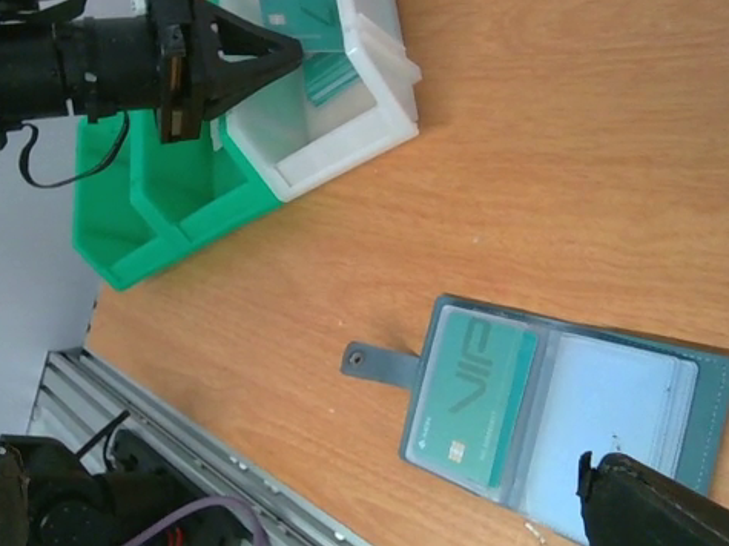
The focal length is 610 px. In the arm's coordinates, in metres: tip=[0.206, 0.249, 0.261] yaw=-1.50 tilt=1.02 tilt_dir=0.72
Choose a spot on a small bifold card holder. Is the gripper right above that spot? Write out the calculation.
Small bifold card holder: pixel (519, 391)
Going straight down, the gripper lands at: (694, 467)
Gap right in the picture: about -0.074 m
Gap up in the picture: about 0.037 m
Picture right, in the arm's axes = (cos(yaw), sin(yaw)) = (cos(-1.50), sin(-1.50)) = (0.071, -0.997)
Picture up, in the arm's axes = (-sin(yaw), cos(yaw)) = (0.997, 0.071)
Move = gap right * picture right + gap up * picture up = -0.074 * (0.071, -0.997) + 0.037 * (0.997, 0.071) = (0.032, 0.076) m
New position = tip + move = (0.206, 0.249) + (0.032, 0.076) = (0.238, 0.325) m
Distance to move = sqrt(0.032^2 + 0.076^2) = 0.082 m
Lined up (within 0.02 m)? 0.082 >= 0.02, so no
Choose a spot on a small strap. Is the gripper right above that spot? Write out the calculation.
Small strap: pixel (366, 361)
Going straight down, the gripper lands at: (694, 467)
Gap right in the picture: about -0.159 m
Gap up in the picture: about 0.060 m
Picture right, in the arm's axes = (cos(yaw), sin(yaw)) = (cos(-1.50), sin(-1.50)) = (0.071, -0.997)
Picture up, in the arm's axes = (-sin(yaw), cos(yaw)) = (0.997, 0.071)
Move = gap right * picture right + gap up * picture up = -0.159 * (0.071, -0.997) + 0.060 * (0.997, 0.071) = (0.049, 0.163) m
New position = tip + move = (0.206, 0.249) + (0.049, 0.163) = (0.255, 0.412) m
Distance to move = sqrt(0.049^2 + 0.163^2) = 0.170 m
Lined up (within 0.02 m)? 0.170 >= 0.02, so no
